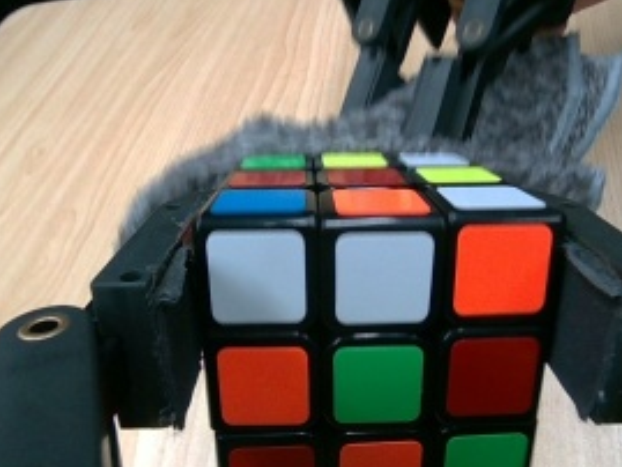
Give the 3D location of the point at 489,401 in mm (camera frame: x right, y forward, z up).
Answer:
(30, 84, -29)

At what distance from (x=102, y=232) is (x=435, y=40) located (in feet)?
0.740

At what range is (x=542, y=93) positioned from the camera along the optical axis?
0.514ft

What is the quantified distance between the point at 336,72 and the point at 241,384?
305 mm

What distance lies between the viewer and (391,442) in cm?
8.6

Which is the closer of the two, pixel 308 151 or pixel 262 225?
pixel 262 225

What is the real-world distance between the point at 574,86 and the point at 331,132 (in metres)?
0.082

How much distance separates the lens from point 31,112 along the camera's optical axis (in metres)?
0.427

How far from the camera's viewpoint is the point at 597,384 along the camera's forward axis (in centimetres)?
7.1

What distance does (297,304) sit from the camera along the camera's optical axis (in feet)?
0.261

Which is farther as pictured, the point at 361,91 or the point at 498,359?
the point at 361,91

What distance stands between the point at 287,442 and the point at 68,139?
1.203 ft

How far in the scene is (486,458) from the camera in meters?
0.086

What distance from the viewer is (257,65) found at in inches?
15.09

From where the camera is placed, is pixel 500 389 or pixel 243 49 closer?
pixel 500 389

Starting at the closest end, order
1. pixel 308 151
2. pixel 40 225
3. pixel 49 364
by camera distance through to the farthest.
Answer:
pixel 49 364 → pixel 308 151 → pixel 40 225

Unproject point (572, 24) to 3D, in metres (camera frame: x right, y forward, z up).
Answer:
(0.173, 0.324, 0.138)

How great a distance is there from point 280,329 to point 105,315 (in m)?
0.026

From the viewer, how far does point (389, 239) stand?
0.076 metres

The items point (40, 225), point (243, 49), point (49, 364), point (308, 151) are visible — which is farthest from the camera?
point (243, 49)

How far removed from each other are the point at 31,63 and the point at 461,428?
52.9cm

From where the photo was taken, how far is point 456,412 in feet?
0.276

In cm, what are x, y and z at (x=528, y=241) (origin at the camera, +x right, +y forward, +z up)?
(3.4, 7.8, -0.1)
